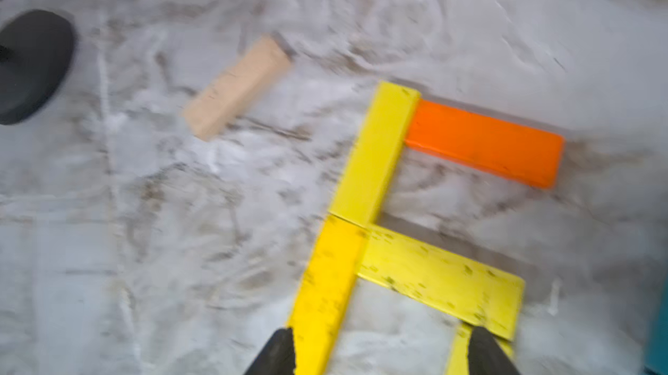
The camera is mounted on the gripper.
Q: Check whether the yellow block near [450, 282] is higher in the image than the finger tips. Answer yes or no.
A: Yes.
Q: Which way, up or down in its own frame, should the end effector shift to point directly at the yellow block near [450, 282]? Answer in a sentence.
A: For pointing at the yellow block near [450, 282], the required vertical shift in the tool frame is down.
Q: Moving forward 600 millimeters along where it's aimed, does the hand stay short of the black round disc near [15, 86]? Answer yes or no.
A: No
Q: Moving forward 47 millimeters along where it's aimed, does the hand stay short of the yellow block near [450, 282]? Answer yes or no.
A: Yes
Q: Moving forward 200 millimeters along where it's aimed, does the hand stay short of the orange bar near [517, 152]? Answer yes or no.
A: No
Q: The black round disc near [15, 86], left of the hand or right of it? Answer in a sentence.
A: With the gripper as reference, the black round disc near [15, 86] sits to the left.
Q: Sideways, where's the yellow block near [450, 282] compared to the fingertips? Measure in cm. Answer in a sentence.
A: The left/right gap between the gripper fingers and the yellow block near [450, 282] measures 4 centimeters to the right.
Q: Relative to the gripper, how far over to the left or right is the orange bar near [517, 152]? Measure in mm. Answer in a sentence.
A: Measured left/right from the fingertips, the orange bar near [517, 152] sits 78 millimeters to the right.
